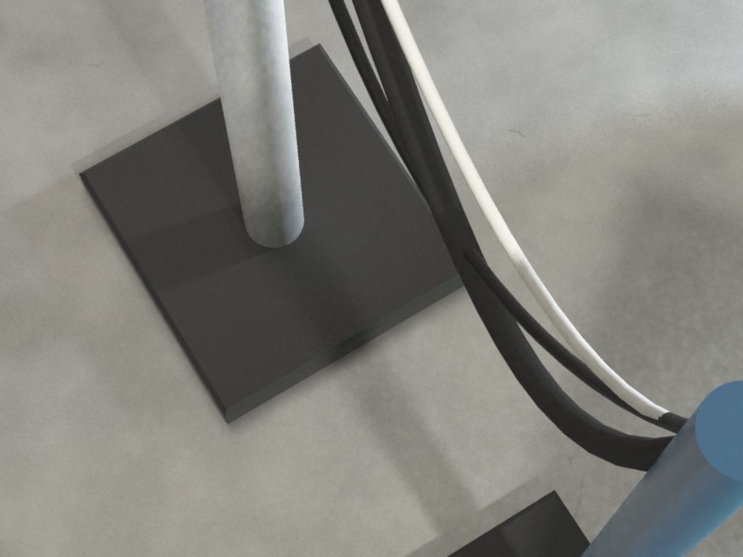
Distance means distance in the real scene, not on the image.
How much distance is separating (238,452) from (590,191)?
0.601 ft

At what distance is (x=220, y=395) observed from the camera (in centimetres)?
60.9

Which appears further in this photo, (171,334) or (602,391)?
(171,334)

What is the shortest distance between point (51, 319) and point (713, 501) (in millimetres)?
398

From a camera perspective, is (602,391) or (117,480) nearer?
(602,391)

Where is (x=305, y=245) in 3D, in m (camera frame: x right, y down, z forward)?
(-0.027, -0.013, 0.631)

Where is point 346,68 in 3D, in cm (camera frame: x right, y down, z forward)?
(-1.1, -9.1, 67.4)

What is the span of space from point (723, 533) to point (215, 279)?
0.22 metres

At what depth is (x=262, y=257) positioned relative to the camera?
2.063ft

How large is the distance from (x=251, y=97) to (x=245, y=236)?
137mm

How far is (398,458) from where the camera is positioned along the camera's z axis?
617 millimetres

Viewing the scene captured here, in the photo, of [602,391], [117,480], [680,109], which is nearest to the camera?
[602,391]

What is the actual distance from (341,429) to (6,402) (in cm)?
13.5

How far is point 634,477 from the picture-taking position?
0.61 metres

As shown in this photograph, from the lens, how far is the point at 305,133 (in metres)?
0.65

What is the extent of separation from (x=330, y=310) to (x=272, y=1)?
0.19 m

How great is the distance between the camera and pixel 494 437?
62.0 centimetres

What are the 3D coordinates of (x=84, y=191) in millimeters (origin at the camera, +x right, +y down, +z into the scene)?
(-121, -36, 654)

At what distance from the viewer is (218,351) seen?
0.61 metres

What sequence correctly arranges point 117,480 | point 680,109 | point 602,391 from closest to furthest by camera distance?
1. point 602,391
2. point 117,480
3. point 680,109

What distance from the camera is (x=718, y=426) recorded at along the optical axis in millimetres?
275

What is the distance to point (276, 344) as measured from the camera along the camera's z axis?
0.62 metres
